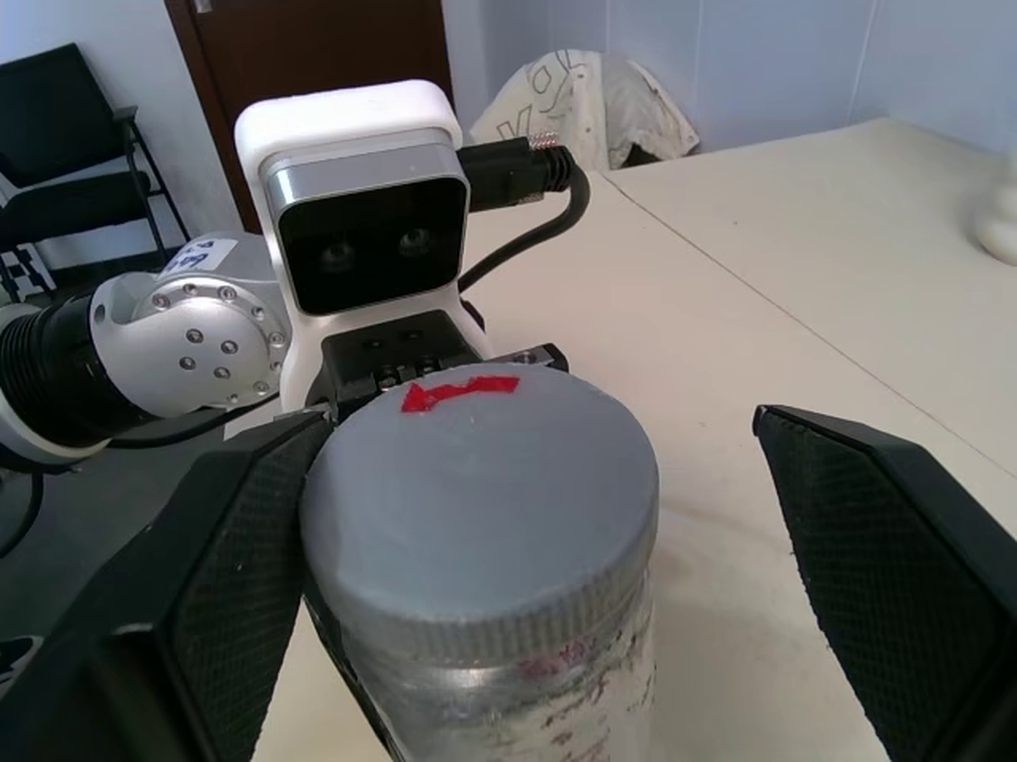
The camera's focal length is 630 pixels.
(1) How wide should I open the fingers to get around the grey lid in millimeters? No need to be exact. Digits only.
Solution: 47
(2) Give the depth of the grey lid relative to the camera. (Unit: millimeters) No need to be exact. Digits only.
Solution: 77
